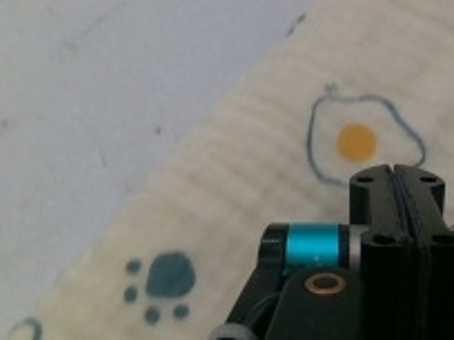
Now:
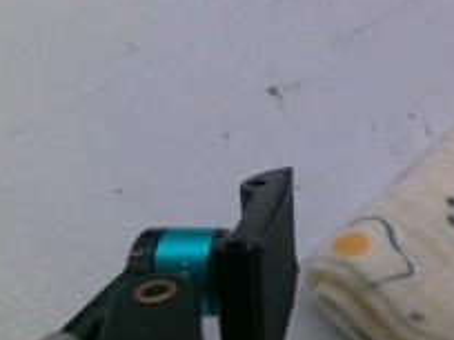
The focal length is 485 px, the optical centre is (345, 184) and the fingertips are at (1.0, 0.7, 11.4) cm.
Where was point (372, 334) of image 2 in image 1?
out of view
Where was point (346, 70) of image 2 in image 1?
[73, 85]
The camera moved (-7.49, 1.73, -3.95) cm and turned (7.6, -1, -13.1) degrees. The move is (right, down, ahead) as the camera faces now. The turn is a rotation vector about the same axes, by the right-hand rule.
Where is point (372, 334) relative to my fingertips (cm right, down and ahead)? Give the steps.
Same point in image 1: out of view, so can't triangulate
Depth by eye ≈ 12.2 cm
Right of the camera = (x - centre x) * depth / focal length = (372 - 345) * 12.2 / 485 = 0.7 cm
Down from the camera = (y - centre y) * depth / focal length = (334 - 184) * 12.2 / 485 = 3.8 cm
Offset = (right, down, depth) - fingertips = (0.7, 3.8, 12.2) - (1.0, 0.7, 11.4) = (-0.3, 3.1, 0.8) cm
If I closed now, would that point be between the fingertips? no
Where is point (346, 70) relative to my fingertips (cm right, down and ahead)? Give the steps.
Same point in image 1: (73, 85)
Lens distortion: small
Corrected for the turn = (73, 85) rotated by (-7.6, 1, 13.1) degrees = (112, 95)
Shift in x = 112 - 346 = -234 px
Pixels from centre = 112 - 345 = -233 px
Depth = (focal length * move right - pixels from centre * move ahead) / shift = (485 * (-7.49) - (-233) * (-3.95)) / (-234) = (-3632.65 - 920.35) / (-234) = -4553 / (-234) = 19.5 cm
Right of the camera = (x - centre x) * depth / focal length = (346 - 345) * 19.5 / 485 = 0.0 cm
Down from the camera = (y - centre y) * depth / focal length = (70 - 184) * 19.5 / 485 = -4.6 cm
Offset = (right, down, depth) - fingertips = (0.0, -4.6, 19.5) - (1.0, 0.7, 11.4) = (-1.0, -5.3, 8.1) cm
If I closed now, would that point be between the fingertips? no
